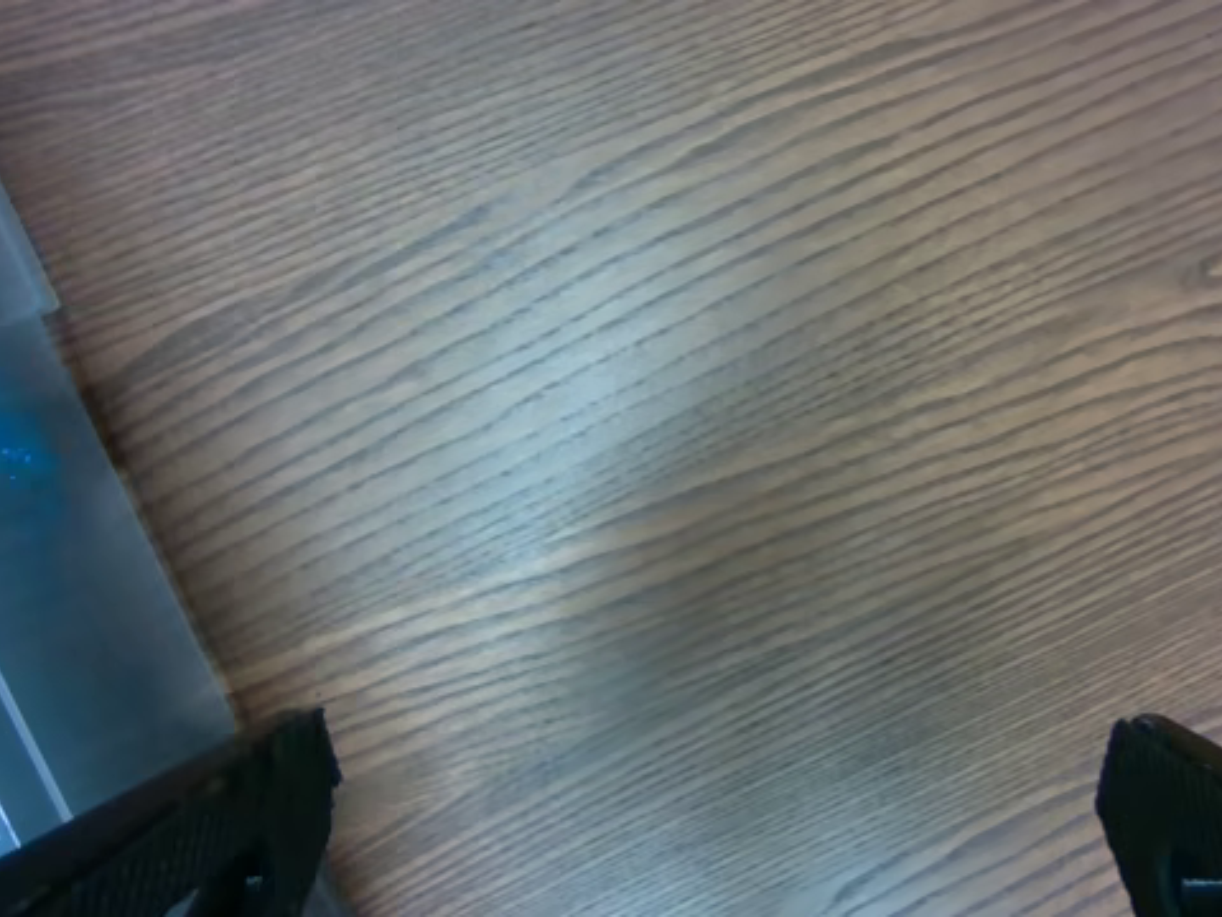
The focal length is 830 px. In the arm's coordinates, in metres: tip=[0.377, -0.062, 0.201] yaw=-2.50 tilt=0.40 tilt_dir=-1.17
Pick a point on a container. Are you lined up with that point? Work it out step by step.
Container: pixel (11, 513)
Going straight down, the gripper lands at: (660, 527)
Gap right in the image ~ -0.182 m
Gap up in the image ~ 0.011 m
Image right, in the arm's axes = (cos(yaw), sin(yaw)) = (cos(-2.50), sin(-2.50)) = (-0.801, -0.598)
Image up, in the arm's axes = (-sin(yaw), cos(yaw)) = (0.598, -0.801)
Move = gap right * image right + gap up * image up = -0.182 * (-0.801, -0.598) + 0.011 * (0.598, -0.801) = (0.152, 0.100) m
Goal = tip + move = (0.377, -0.062) + (0.152, 0.100) = (0.529, 0.038) m
Distance to move = sqrt(0.152**2 + 0.100**2) = 0.182 m
Lined up (within 0.02 m)? 0.182 >= 0.02, so no
